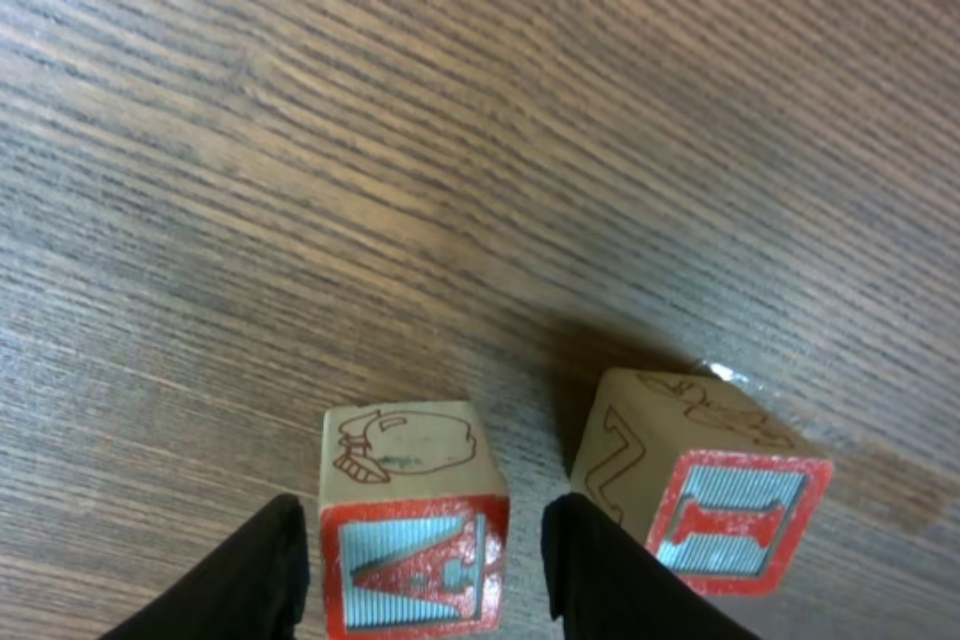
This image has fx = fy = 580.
distance, fingertips to the small wooden cube located at 701,473 = 5 centimeters
